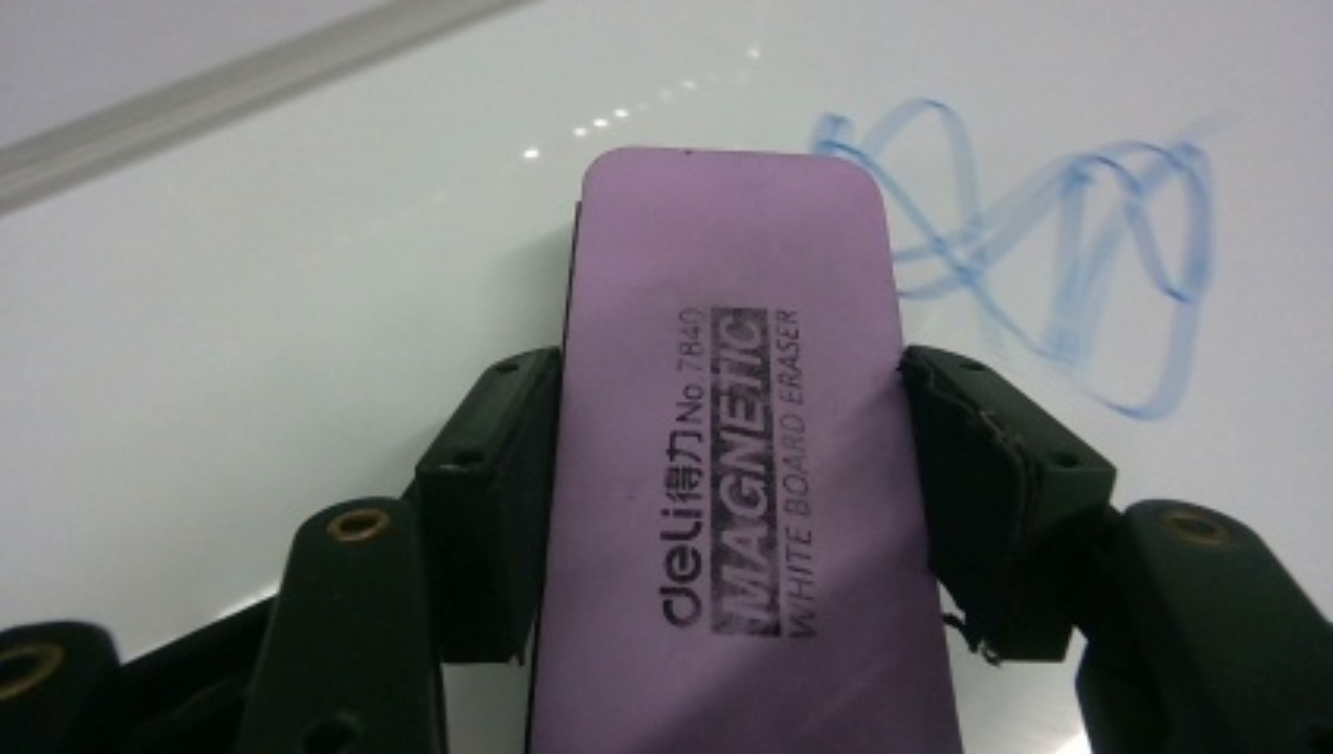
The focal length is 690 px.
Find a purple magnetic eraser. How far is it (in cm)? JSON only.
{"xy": [743, 636], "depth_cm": 7.6}
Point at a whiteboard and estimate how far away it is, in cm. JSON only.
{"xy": [271, 290], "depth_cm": 13.4}
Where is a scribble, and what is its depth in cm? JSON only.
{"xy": [1130, 168], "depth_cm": 15.6}
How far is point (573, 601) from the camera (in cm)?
7.7
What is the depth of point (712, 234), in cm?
9.7
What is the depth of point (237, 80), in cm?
15.7
